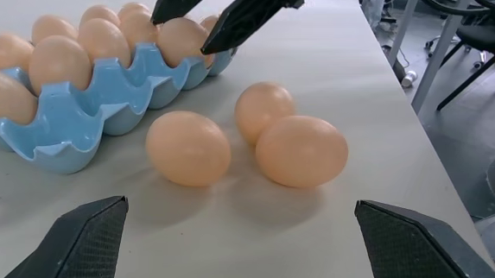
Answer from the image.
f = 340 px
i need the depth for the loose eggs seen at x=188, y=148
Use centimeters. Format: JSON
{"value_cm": 17.8}
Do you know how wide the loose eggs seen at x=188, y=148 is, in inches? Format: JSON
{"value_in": 1.8}
